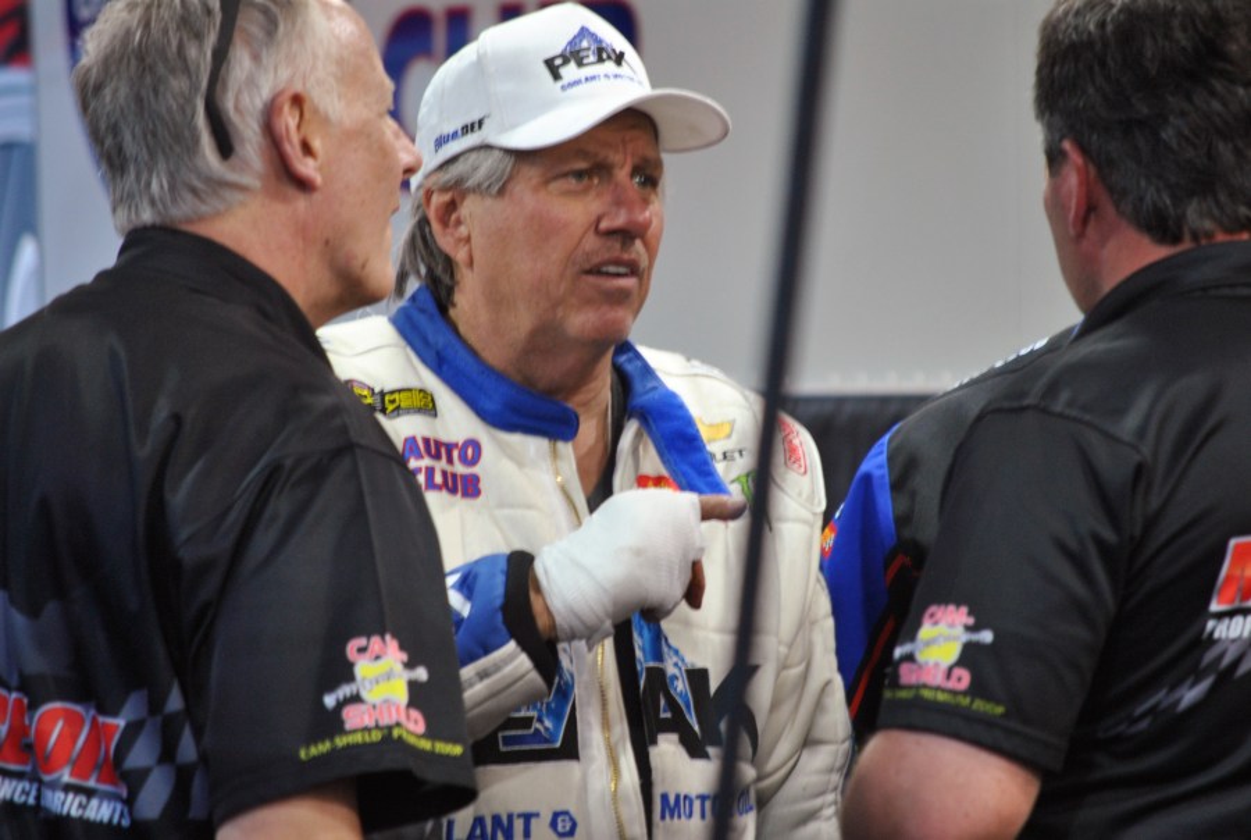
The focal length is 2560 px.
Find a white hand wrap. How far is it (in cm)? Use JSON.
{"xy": [622, 562], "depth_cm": 168.3}
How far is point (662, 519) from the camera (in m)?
1.717
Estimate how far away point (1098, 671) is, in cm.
156.6
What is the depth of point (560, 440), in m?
1.956
